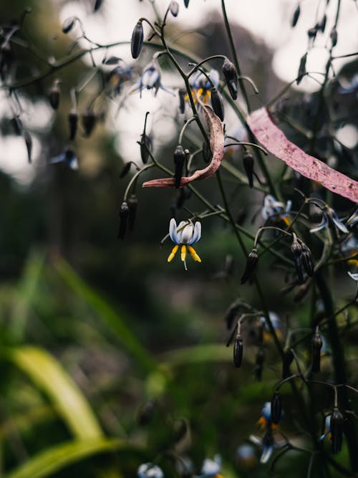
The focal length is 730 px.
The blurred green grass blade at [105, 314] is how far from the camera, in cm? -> 45.2 cm
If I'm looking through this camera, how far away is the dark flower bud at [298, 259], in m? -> 0.201 m
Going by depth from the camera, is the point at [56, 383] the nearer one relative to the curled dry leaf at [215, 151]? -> no
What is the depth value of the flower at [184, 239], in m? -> 0.215 m
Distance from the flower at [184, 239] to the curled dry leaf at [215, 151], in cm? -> 2.9 cm
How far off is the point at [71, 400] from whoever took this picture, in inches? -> 17.3 in
